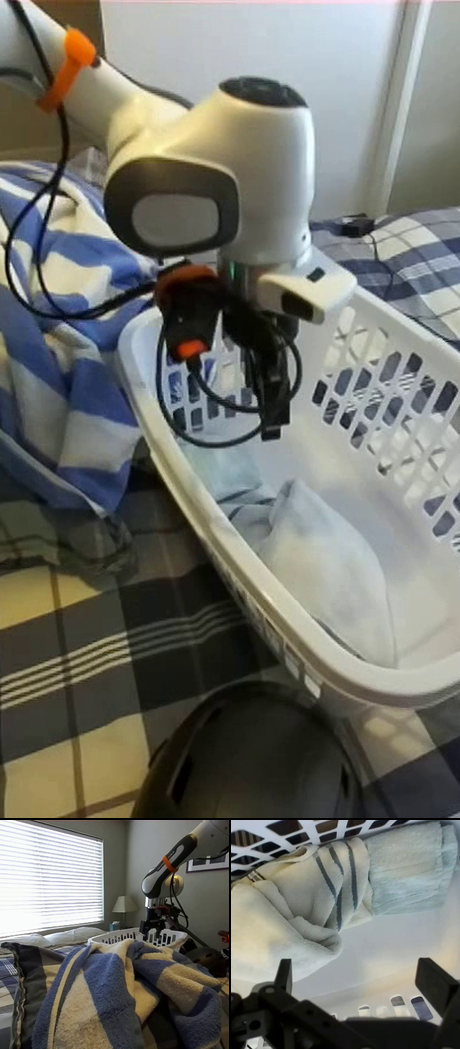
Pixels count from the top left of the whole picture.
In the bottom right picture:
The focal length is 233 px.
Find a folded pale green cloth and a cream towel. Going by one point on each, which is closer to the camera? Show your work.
Folded pale green cloth: at (406, 870), depth ~ 34.8 cm
Cream towel: at (243, 934), depth ~ 31.4 cm
Depths: 31.4 < 34.8
Answer: cream towel
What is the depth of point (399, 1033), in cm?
8.8
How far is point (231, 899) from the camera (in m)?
0.32
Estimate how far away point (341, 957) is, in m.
0.43
